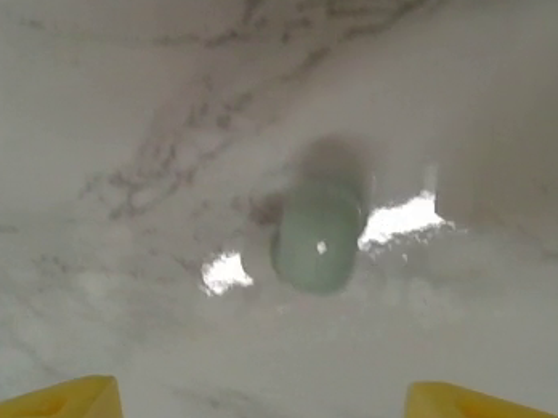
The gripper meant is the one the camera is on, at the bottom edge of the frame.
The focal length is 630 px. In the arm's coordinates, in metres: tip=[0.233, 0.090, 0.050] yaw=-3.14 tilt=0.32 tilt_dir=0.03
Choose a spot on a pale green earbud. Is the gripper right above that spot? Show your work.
Pale green earbud: pixel (316, 236)
Going straight down, the gripper lands at: (309, 303)
Offset right in the image ≈ 0.001 m
Offset up in the image ≈ 0.014 m
Image right, in the arm's axes = (cos(yaw), sin(yaw)) = (cos(-3.14), sin(-3.14)) = (-1.000, -0.002)
Image up, in the arm's axes = (-sin(yaw), cos(yaw)) = (0.002, -1.000)
Move = offset right · image right + offset up · image up = 0.001 · (-1.000, -0.002) + 0.014 · (0.002, -1.000) = (-0.001, -0.014) m
Goal = tip + move = (0.233, 0.090) + (-0.001, -0.014) = (0.232, 0.076) m
Length of the move = √((-0.001)² + (-0.014)²) = 0.014 m
Lined up (within 0.02 m)? 0.014 < 0.02, so yes
